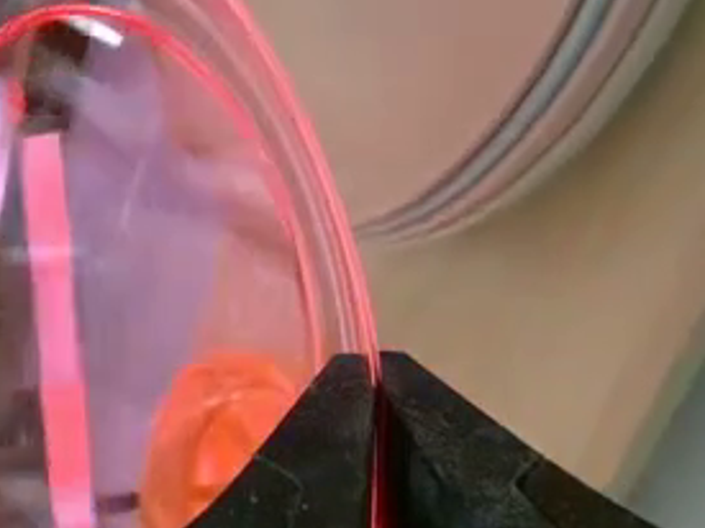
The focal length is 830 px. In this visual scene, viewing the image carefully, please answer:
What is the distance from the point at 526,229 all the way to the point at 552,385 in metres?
0.041

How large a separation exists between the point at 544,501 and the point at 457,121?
0.122m

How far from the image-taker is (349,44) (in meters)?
0.235

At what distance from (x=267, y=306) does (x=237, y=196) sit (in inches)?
0.72

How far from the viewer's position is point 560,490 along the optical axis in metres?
0.070

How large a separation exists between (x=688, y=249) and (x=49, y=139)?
0.450 ft

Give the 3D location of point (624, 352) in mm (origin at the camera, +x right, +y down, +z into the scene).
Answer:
(63, 21, 199)

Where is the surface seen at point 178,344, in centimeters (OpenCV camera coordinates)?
(-3.1, 1.4, 14.7)

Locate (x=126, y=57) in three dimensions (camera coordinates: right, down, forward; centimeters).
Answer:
(-3.9, -3.6, 14.1)

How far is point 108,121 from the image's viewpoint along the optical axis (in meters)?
0.148

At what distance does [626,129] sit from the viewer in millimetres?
200

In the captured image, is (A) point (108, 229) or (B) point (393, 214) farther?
(B) point (393, 214)

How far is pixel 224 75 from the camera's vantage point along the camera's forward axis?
126 millimetres

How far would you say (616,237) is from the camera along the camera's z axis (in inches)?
7.94

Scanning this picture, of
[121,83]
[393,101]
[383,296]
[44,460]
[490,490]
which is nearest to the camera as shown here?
[490,490]

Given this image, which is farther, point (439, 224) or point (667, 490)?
point (667, 490)

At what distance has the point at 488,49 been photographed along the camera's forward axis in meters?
0.177

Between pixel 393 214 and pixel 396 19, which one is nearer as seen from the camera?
pixel 393 214

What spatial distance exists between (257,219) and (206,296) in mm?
19

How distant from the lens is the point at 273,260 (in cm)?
13.1

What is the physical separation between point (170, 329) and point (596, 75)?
9.3 centimetres

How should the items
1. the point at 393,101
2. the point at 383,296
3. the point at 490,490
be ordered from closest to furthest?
1. the point at 490,490
2. the point at 393,101
3. the point at 383,296

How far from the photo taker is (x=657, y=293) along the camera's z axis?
0.193 meters
